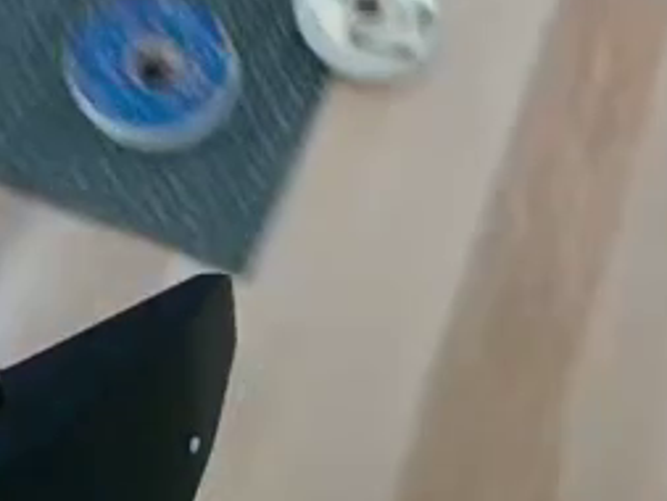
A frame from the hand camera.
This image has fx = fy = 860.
camera to the tiny blue donut distance pls
A) 10.2 inches
B) 21.1 inches
=> A
Find the true width of the tiny blue donut.
A) 0.5 inches
B) 2.0 inches
C) 1.0 inches
=> B
